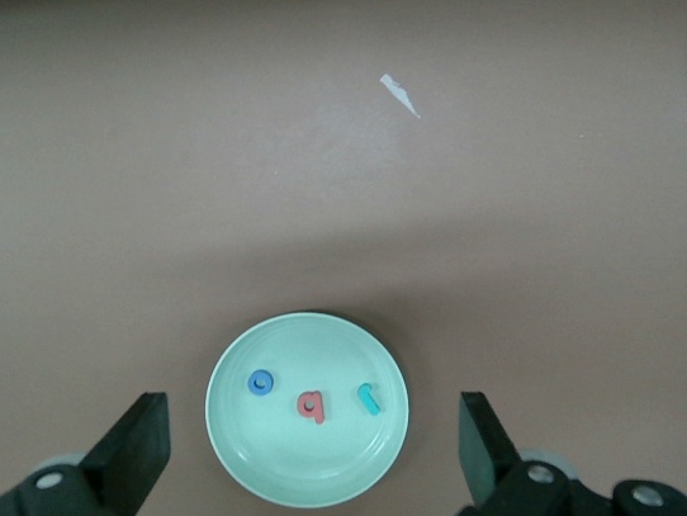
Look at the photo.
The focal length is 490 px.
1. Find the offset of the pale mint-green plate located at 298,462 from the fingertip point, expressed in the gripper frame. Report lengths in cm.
left by 3.9 cm, down by 21.7 cm, forward by 31.8 cm
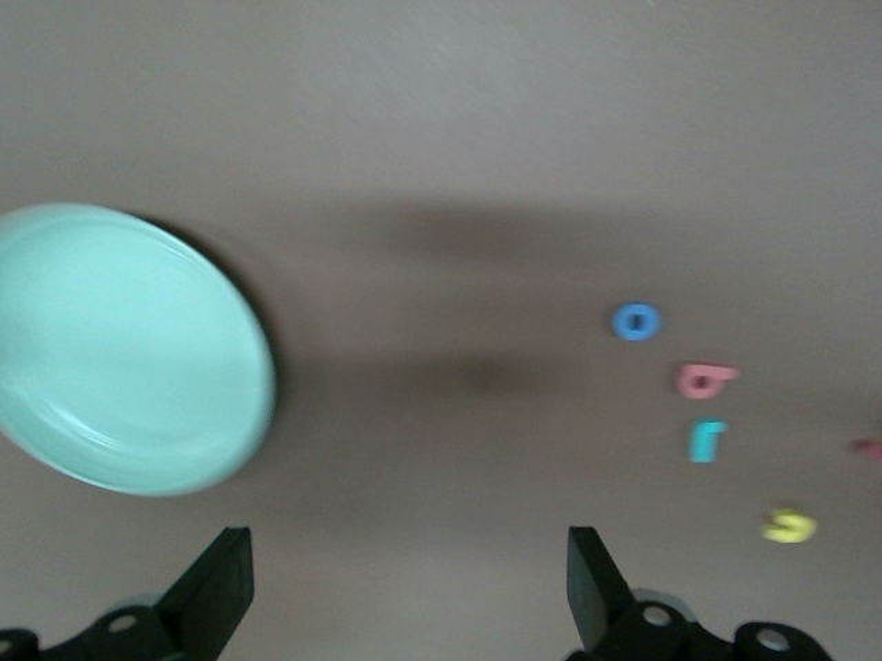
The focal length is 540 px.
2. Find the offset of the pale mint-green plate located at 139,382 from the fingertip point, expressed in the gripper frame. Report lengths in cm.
left by 20.4 cm, up by 1.2 cm, forward by 20.9 cm
